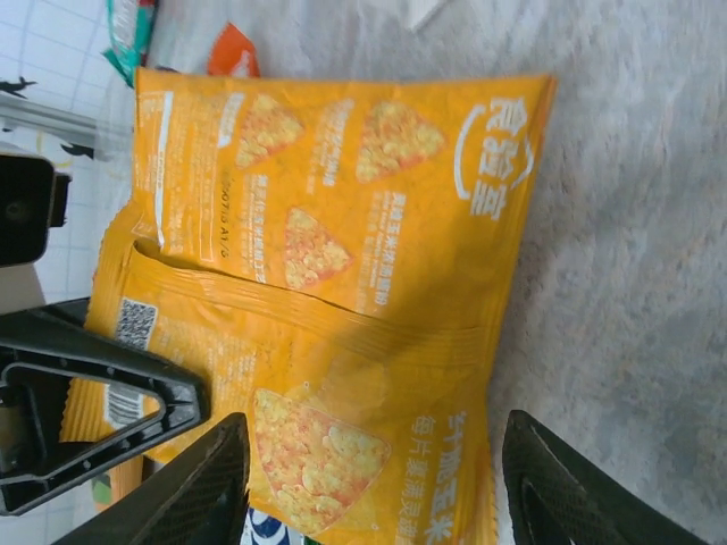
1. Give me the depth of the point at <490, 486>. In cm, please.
About 11.9 cm.
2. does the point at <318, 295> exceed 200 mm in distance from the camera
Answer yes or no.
No.
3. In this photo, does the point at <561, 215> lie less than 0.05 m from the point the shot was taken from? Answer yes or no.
No.
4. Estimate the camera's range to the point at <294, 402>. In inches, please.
About 4.8 in.
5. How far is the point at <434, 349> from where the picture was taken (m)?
About 0.109 m.
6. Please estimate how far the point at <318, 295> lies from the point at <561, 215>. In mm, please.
About 67 mm.
